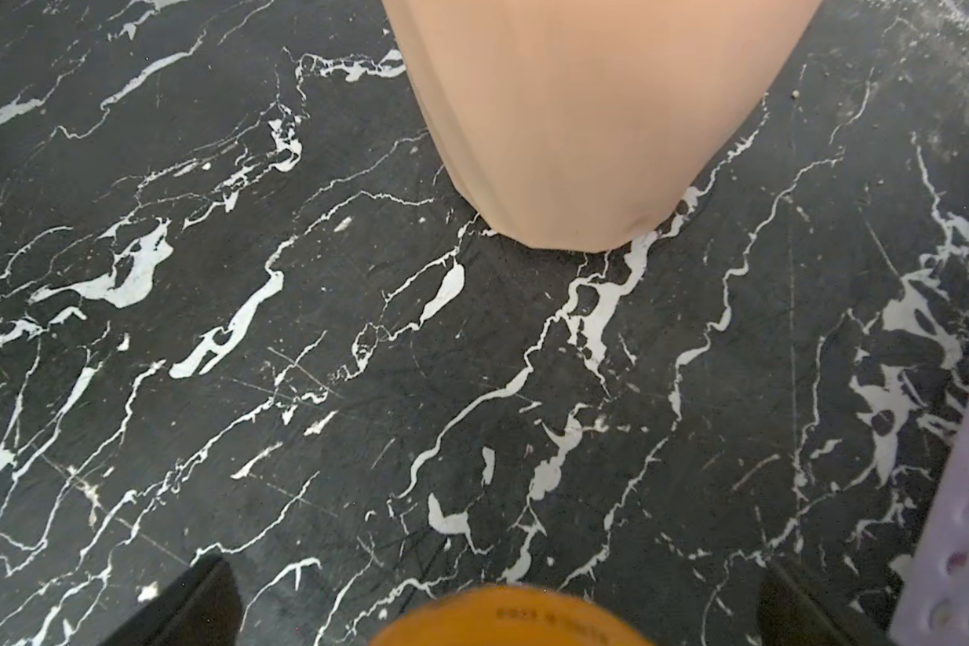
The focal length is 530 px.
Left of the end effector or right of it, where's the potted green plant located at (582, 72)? right
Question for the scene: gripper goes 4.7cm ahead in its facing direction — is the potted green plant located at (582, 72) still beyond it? yep
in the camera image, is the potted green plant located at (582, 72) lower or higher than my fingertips higher
